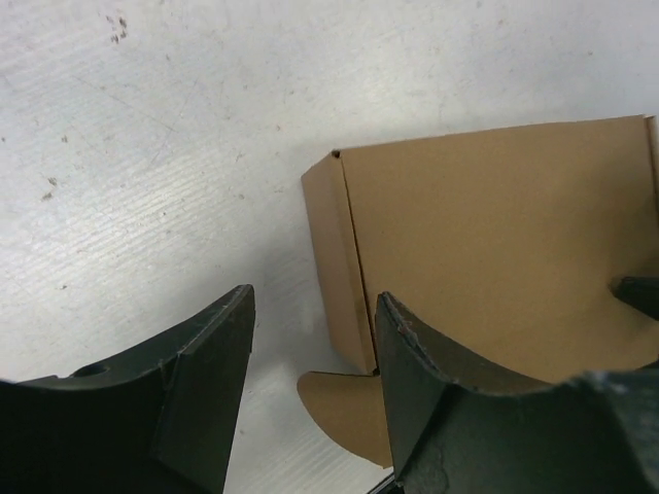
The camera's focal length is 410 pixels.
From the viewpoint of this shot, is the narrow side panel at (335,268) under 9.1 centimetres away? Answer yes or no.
no
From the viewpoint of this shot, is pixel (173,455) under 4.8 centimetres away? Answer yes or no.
no
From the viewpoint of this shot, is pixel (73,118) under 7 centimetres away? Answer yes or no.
no
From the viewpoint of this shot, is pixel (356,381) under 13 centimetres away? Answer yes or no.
no
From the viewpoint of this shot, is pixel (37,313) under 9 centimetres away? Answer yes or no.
no
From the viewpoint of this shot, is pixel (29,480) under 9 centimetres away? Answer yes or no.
yes
